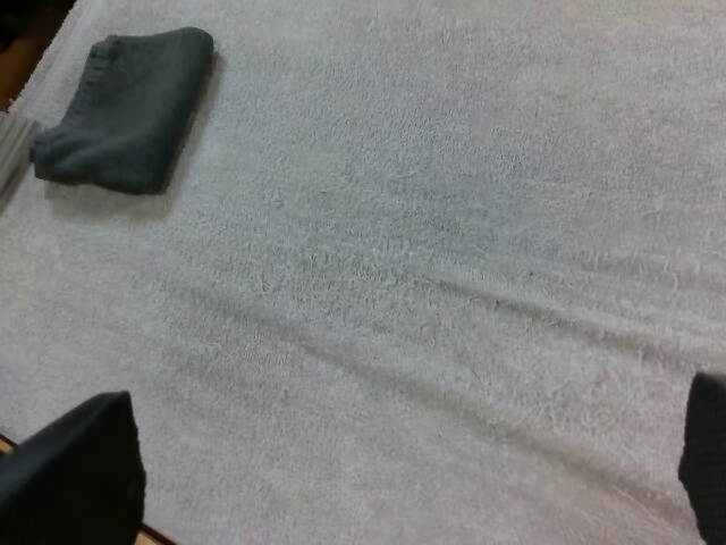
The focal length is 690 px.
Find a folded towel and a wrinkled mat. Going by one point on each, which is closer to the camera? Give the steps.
Folded towel: pixel (125, 107), depth ≈ 61.3 cm
Wrinkled mat: pixel (430, 250), depth ≈ 45.7 cm
Depths: 45.7 < 61.3
Closer: wrinkled mat
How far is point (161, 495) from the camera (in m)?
0.467
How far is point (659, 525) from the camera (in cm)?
34.7
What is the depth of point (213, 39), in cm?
64.3
